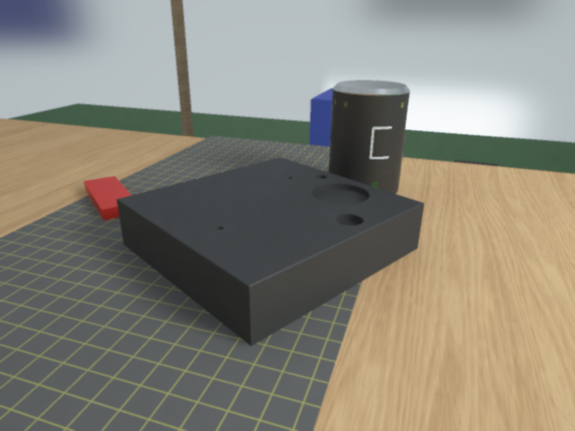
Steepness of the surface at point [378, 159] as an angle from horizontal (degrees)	90
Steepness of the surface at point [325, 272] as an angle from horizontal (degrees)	90
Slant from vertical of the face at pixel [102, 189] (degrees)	90
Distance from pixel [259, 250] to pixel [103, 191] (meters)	0.237
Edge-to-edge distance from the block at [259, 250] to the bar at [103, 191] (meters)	0.050
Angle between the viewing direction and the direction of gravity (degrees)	66
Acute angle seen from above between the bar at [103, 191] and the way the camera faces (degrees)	33
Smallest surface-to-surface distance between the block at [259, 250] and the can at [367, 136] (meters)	0.034
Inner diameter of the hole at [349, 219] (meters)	0.019
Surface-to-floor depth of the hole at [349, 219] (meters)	0.005
